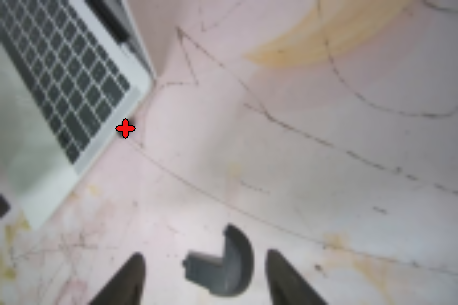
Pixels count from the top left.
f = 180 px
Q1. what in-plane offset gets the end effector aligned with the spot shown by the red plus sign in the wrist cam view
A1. 72 mm left, then 37 mm up.

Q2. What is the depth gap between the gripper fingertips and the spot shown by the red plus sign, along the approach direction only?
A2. 95 mm.

